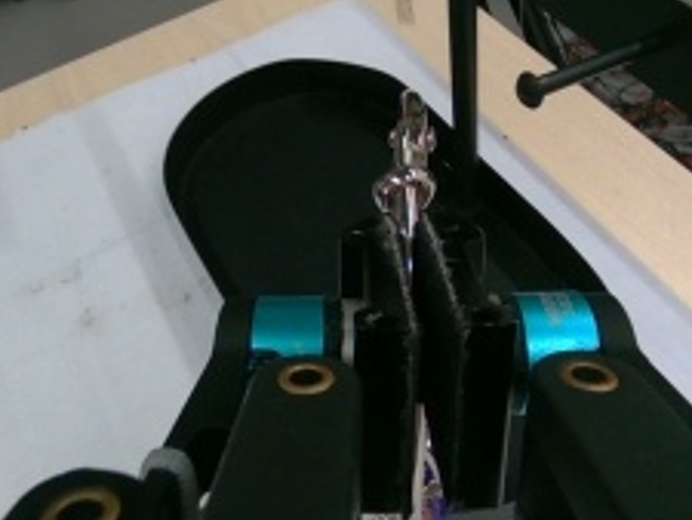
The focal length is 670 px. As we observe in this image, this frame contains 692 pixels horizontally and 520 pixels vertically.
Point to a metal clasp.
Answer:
(407, 180)

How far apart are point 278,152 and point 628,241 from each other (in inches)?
8.25

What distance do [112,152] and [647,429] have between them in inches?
16.76

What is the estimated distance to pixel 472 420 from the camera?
0.08 meters

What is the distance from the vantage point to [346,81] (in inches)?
16.73

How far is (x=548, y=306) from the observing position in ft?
0.29

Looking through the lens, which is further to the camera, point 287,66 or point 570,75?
point 287,66

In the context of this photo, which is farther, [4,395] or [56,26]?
[56,26]

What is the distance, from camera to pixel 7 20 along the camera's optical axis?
1.73 m

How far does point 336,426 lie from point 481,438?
1.11 inches

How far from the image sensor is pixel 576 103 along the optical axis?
43.6 cm

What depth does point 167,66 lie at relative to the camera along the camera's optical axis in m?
0.51

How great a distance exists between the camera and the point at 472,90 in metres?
0.30

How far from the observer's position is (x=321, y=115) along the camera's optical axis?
42.6cm

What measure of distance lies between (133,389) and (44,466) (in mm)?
53

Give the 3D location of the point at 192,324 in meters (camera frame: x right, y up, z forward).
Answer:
(-0.081, -0.034, 0.352)

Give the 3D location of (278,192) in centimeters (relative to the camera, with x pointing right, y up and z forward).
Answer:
(-4.0, 4.0, 39.4)

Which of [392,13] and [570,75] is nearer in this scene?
[570,75]
